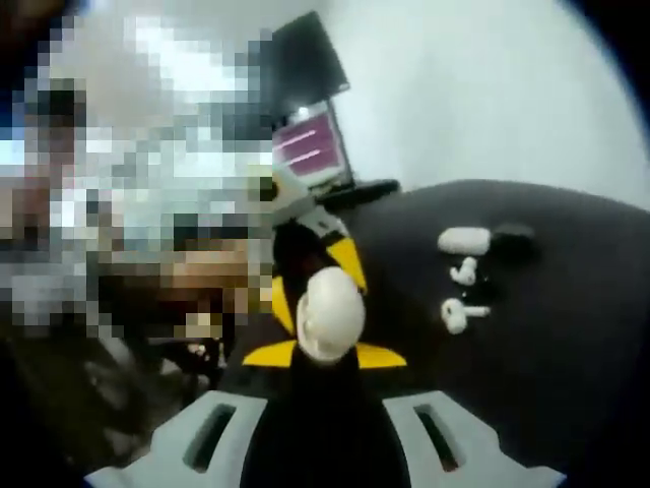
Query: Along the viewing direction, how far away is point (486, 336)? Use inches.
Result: 3.6 inches
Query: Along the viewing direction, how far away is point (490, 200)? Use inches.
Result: 13.2 inches
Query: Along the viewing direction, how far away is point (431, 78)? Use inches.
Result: 20.9 inches
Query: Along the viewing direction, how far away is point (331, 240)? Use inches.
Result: 6.6 inches
